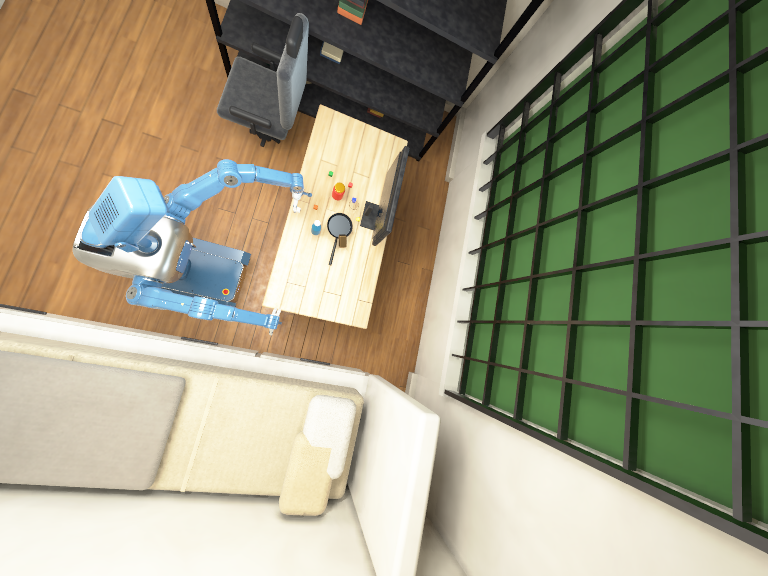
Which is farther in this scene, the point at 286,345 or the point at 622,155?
the point at 286,345

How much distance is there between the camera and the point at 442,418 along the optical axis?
2151 mm

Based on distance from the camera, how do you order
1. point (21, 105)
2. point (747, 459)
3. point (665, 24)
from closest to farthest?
1. point (747, 459)
2. point (665, 24)
3. point (21, 105)

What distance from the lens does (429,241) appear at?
301.5cm

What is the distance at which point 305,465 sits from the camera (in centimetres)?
173.3

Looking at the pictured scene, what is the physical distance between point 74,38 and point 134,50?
1.295ft

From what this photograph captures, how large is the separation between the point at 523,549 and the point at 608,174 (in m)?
1.827

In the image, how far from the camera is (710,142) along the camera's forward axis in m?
1.051

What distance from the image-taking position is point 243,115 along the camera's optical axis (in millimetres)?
1973

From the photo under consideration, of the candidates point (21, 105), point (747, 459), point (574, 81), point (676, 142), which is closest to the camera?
point (747, 459)

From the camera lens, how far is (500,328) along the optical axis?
186.9cm

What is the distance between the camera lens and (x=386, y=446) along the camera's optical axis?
1.675 m

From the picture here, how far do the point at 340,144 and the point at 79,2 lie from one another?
8.300ft

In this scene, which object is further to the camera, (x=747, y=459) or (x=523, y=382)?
(x=523, y=382)

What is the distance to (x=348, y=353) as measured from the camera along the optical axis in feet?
8.645

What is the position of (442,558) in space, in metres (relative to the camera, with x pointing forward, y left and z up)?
(1.644, -0.340, -1.573)

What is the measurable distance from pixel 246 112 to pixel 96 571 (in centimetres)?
253.3

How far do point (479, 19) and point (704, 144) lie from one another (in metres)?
1.566

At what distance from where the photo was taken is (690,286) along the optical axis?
1.001 meters

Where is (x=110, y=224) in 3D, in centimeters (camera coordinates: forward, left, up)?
(93.9, 90.8, 21.1)

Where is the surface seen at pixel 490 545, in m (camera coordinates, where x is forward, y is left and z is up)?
(1.460, -0.550, -1.331)

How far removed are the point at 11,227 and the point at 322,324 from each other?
231.3cm

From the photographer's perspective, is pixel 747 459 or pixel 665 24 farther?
pixel 665 24
